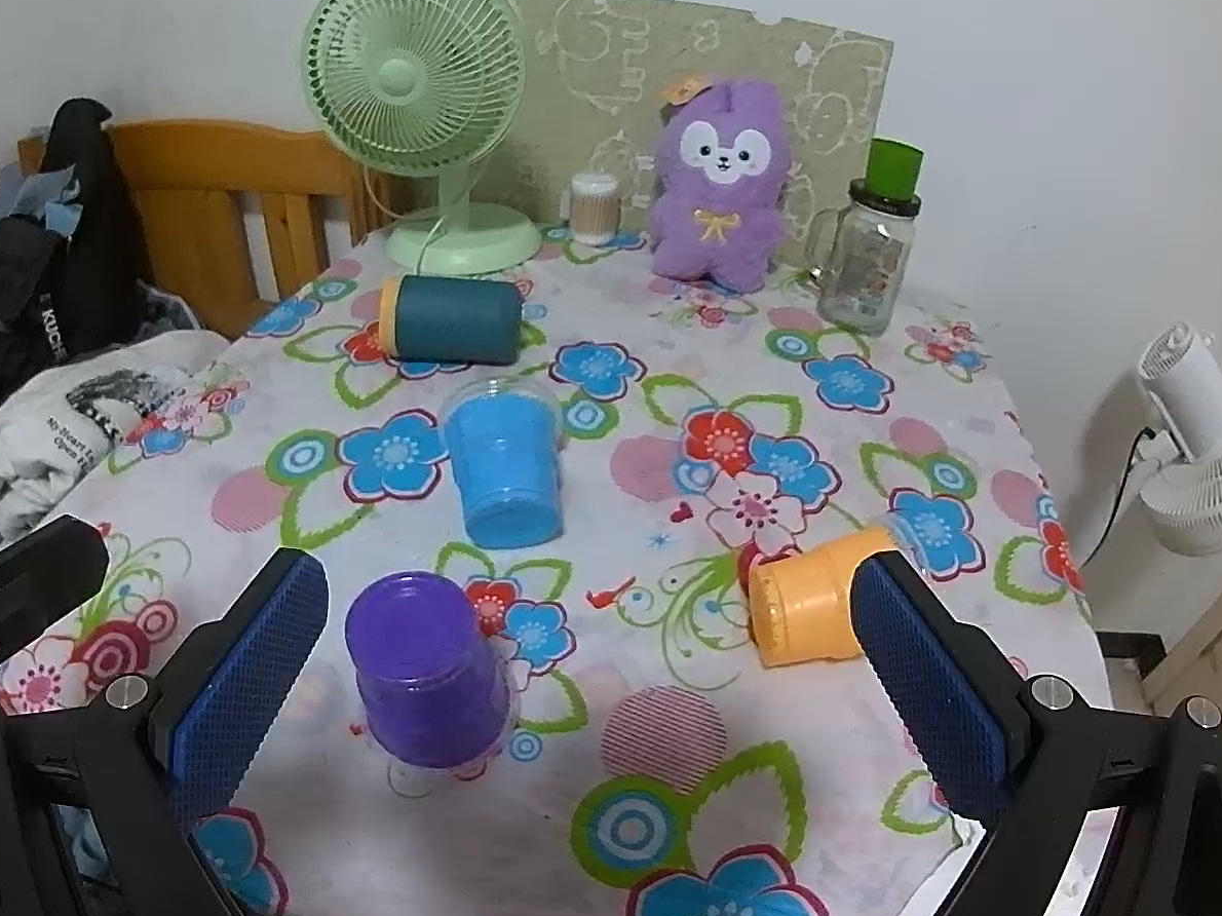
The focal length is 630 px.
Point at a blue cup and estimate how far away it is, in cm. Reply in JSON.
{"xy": [506, 469], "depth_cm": 33.5}
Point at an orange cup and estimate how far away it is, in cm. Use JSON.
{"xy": [811, 598], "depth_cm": 27.0}
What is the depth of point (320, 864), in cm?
19.1
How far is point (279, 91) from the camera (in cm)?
74.0
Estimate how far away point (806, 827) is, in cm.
21.9
